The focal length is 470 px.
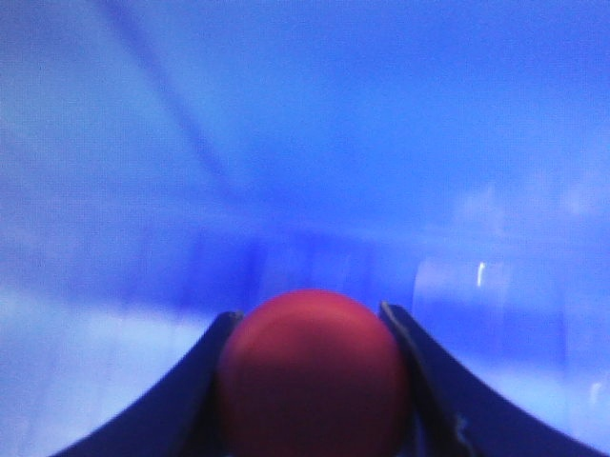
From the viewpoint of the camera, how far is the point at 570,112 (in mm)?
100

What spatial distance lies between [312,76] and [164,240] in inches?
3.87

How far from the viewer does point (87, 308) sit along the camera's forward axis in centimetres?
16.8

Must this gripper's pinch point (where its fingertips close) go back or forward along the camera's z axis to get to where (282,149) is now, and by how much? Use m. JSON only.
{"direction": "forward", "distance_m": 0.019}

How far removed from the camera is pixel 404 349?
9.2 centimetres

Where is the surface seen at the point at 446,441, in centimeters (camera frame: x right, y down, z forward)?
(2.0, 3.2, 6.7)

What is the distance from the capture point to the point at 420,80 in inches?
3.82

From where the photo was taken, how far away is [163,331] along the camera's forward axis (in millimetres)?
163

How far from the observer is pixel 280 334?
0.287 feet

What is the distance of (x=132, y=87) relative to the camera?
0.383 ft

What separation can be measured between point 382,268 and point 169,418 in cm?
10.3

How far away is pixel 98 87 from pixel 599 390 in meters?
0.166

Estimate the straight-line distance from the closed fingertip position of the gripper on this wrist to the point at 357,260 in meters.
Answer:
0.053

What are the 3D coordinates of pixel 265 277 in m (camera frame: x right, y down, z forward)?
(-0.013, 0.021, 0.165)

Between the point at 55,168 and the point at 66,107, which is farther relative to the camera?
the point at 55,168

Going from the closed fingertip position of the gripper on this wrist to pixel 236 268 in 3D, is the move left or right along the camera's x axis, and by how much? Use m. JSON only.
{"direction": "left", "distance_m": 0.026}

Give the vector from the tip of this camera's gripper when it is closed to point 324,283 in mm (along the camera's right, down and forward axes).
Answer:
(5, -9, 46)

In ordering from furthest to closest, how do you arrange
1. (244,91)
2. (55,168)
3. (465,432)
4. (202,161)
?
(55,168) > (202,161) > (244,91) > (465,432)

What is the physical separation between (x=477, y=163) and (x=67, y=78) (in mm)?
108

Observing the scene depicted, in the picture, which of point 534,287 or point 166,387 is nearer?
point 166,387

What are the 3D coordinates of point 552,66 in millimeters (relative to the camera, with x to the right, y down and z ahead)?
(46, -28, 87)

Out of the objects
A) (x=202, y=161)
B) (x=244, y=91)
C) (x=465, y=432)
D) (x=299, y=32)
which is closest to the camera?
(x=465, y=432)

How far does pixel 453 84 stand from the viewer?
0.096 metres

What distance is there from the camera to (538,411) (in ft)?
0.467

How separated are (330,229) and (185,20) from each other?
0.308ft

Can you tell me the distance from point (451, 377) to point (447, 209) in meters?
0.085

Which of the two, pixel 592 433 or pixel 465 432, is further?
pixel 592 433
